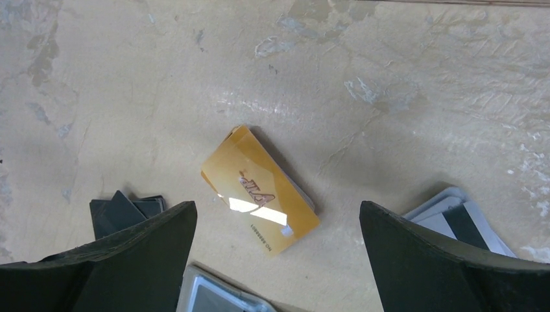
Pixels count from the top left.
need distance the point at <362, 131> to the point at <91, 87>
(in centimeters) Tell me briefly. About 26.3 centimetres.
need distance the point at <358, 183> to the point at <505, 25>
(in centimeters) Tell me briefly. About 12.9 centimetres.
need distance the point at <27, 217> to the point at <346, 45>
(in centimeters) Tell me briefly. About 40.9 centimetres.
